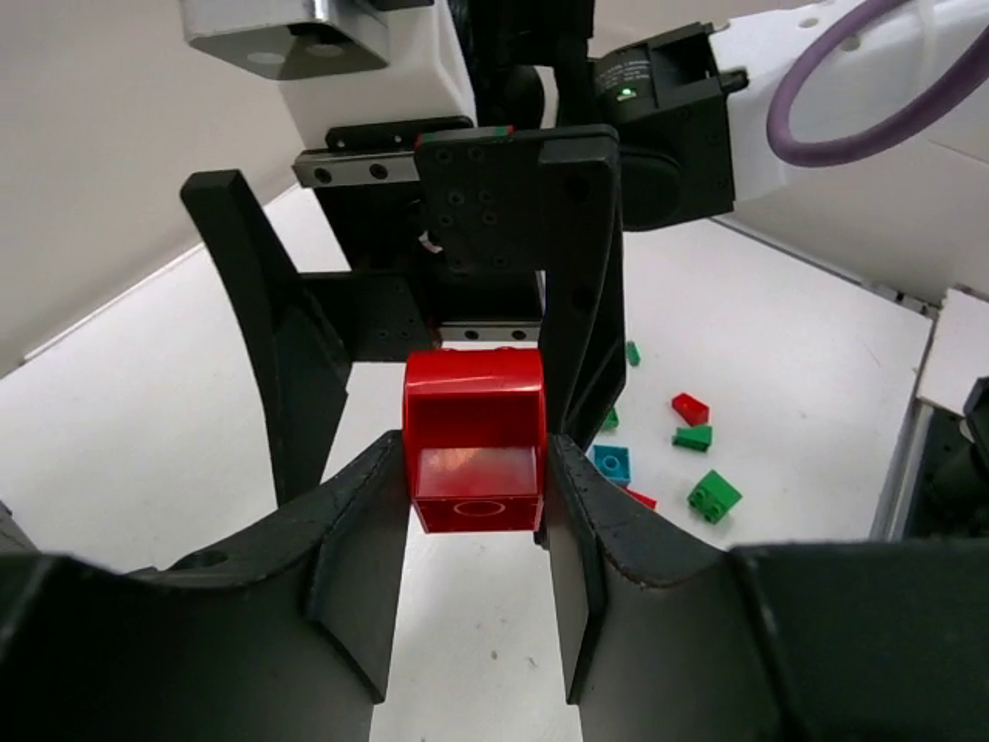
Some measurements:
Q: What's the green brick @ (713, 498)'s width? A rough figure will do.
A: approx. 3 cm
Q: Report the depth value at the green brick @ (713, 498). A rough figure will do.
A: approx. 48 cm
